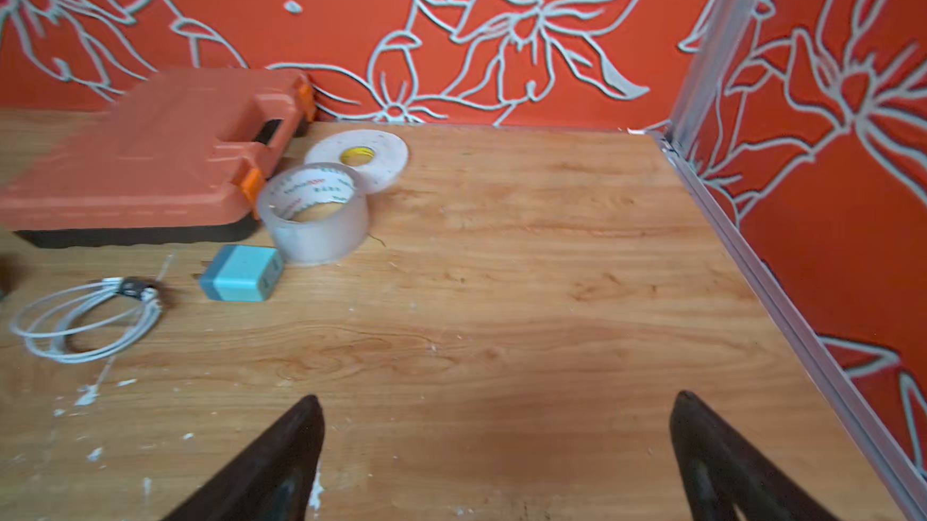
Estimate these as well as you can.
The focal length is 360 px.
Relative to the jaws, the side-to-side position of the tape roll seen at (317, 242) is 17 centimetres to the left.
From the end effector fingertips to the light-blue cube wall plug seen at (242, 273) it is 29 centimetres.
